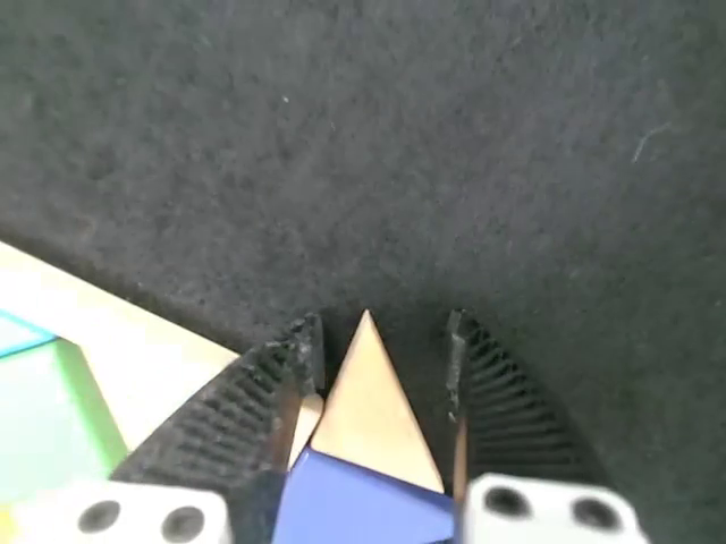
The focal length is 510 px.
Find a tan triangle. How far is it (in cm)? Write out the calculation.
Position in the image: (369, 430)
Edges: (312, 441), (407, 400)
Size in the image = √((407 − 312)² + (441 − 400)²) = 103 px
True size ≈ 2.4 cm
Distance = focal length × true size ÷ size in the image = 510 × 2.4 ÷ 103 = 11.9 cm
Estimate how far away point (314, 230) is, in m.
0.118
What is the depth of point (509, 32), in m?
0.106
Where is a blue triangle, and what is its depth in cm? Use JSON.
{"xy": [338, 501], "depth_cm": 12.5}
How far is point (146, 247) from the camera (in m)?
0.120
